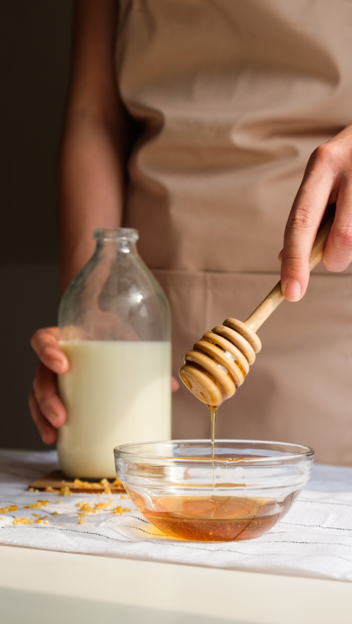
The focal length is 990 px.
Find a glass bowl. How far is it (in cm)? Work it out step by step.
Location: (212, 485)
Edges: (123, 483), (304, 485)
Size in the image = √((304 - 123)² + (485 - 483)²) = 181 px
True size ≈ 11.8 cm
Depth = focal length × true size / size in the image = 990 × 11.8 / 181 = 64.5 cm
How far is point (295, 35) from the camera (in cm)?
99.2
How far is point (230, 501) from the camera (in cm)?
63.4
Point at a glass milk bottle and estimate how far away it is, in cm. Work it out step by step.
Location: (114, 357)
Edges: (102, 476), (123, 228)
Size in the image = √((123 - 102)² + (476 - 228)²) = 249 px
True size ≈ 21.8 cm
Depth = focal length × true size / size in the image = 990 × 21.8 / 249 = 86.7 cm
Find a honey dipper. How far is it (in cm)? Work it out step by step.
Location: (233, 345)
Edges: (194, 393), (332, 217)
Size in the image = √((332 - 194)² + (393 - 217)²) = 224 px
True size ≈ 15.1 cm
Depth = focal length × true size / size in the image = 990 × 15.1 / 224 = 66.7 cm
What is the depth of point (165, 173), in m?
1.048
